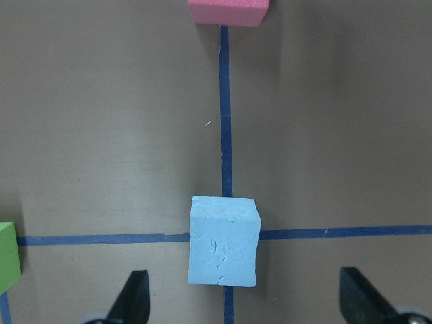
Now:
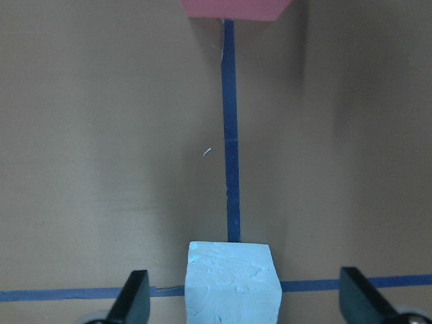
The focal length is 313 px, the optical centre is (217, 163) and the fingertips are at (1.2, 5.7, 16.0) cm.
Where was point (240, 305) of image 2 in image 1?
[230, 232]
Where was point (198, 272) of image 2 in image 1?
[199, 210]
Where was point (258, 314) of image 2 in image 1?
[243, 239]
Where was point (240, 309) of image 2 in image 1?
[230, 235]
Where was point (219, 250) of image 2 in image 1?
[215, 201]
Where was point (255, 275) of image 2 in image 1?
[242, 213]
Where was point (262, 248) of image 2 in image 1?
[249, 200]
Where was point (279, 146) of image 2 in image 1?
[261, 122]
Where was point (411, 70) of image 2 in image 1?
[359, 65]
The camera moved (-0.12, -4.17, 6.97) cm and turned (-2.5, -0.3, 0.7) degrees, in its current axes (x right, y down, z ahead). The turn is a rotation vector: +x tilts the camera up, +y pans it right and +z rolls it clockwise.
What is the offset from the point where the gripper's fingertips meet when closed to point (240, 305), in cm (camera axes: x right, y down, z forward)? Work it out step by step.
Same point in image 1: (230, 232)
Lens distortion: small
With the camera's turn undone = (230, 232) rotated by (2.5, 0.3, -0.7) degrees = (232, 218)
Shift in y = 218 - 305 = -87 px
Pixels from centre = 218 - 163 = 55 px
Depth = (focal length * move down - pixels from centre * move ahead) / shift = (313 * (-4.17) - 55 * 6.97) / (-87) = (-1305.21 - 383.35) / (-87) = -1688.56 / (-87) = 19.4 cm
Right of the camera = (x - centre x) * depth / focal length = (240 - 217) * 19.4 / 313 = 1.4 cm
Down from the camera = (y - centre y) * depth / focal length = (305 - 163) * 19.4 / 313 = 8.8 cm
From the fingertips = (right, down, depth) - fingertips = (1.4, 8.8, 19.4) - (1.2, 5.7, 16.0) = (0.2, 3.1, 3.4) cm
Between the fingers? no
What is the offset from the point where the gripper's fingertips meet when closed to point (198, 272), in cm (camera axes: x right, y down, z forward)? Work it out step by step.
Same point in image 1: (199, 210)
Lens distortion: small
With the camera's turn undone = (199, 210) rotated by (2.5, 0.3, -0.7) degrees = (201, 196)
Shift in y = 196 - 272 = -76 px
Pixels from centre = 196 - 163 = 33 px
Depth = (focal length * move down - pixels from centre * move ahead) / shift = (313 * (-4.17) - 33 * 6.97) / (-76) = (-1305.21 - 230.01) / (-76) = -1535.22 / (-76) = 20.2 cm
Right of the camera = (x - centre x) * depth / focal length = (198 - 217) * 20.2 / 313 = -1.2 cm
Down from the camera = (y - centre y) * depth / focal length = (272 - 163) * 20.2 / 313 = 7.0 cm
From the fingertips = (right, down, depth) - fingertips = (-1.2, 7.0, 20.2) - (1.2, 5.7, 16.0) = (-2.4, 1.3, 4.2) cm
Between the fingers? no
